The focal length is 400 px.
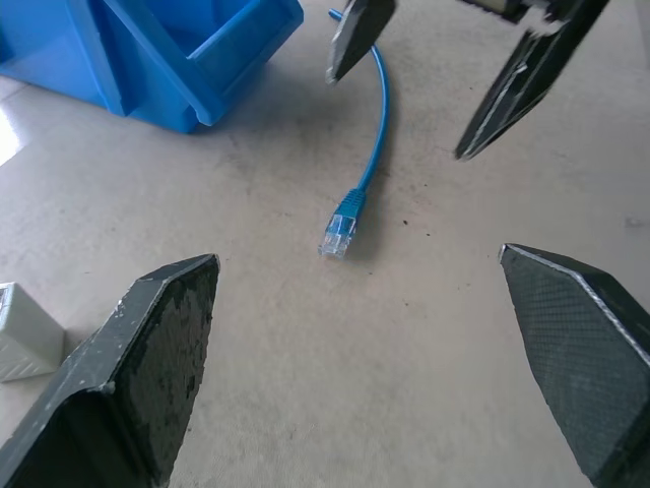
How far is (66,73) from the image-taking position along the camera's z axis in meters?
0.215

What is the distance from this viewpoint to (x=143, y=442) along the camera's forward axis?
62 millimetres

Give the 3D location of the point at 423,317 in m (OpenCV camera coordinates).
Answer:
(0.041, 0.031, 0.170)

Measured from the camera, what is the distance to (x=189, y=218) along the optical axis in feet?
0.630

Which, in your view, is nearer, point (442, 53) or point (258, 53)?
point (258, 53)

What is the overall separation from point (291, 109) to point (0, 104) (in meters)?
0.168

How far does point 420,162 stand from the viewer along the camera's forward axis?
0.746 ft

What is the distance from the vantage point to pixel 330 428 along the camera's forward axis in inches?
5.62

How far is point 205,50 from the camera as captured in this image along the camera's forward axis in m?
0.192

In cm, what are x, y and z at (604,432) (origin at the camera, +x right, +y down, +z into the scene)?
(4.5, 3.0, 6.4)

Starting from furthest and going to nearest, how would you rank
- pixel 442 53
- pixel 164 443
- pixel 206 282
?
pixel 442 53 → pixel 206 282 → pixel 164 443

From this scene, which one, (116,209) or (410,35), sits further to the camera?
(410,35)

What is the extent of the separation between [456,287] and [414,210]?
46 mm

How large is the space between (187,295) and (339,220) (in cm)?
11.3

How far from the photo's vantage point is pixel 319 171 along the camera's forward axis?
0.217 m

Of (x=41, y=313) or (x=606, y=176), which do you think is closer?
(x=41, y=313)

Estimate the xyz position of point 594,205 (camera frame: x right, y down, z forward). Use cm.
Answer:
(14.7, -2.1, 21.8)

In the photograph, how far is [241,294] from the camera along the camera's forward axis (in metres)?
0.170

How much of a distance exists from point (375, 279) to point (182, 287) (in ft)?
0.373

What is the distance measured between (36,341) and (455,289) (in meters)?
0.163

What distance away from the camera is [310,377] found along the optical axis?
15.2cm

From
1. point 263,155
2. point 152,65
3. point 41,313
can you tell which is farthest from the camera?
point 263,155

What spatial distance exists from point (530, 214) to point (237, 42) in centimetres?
17.9
